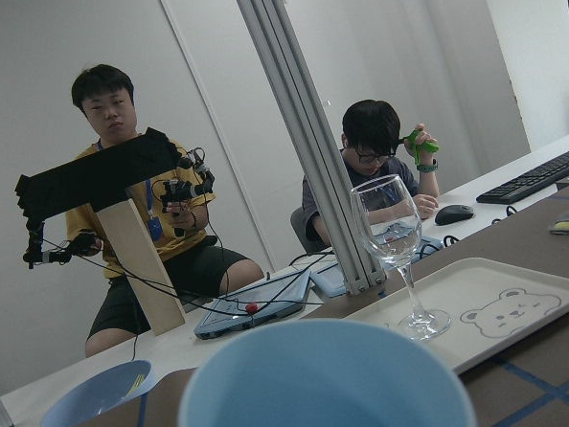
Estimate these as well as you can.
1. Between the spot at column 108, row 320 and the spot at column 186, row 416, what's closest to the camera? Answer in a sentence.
The nearer one is the spot at column 186, row 416.
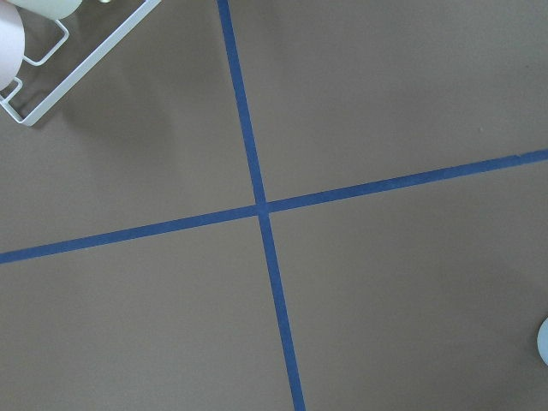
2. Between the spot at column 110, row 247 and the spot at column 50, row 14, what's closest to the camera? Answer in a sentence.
The nearer one is the spot at column 50, row 14.
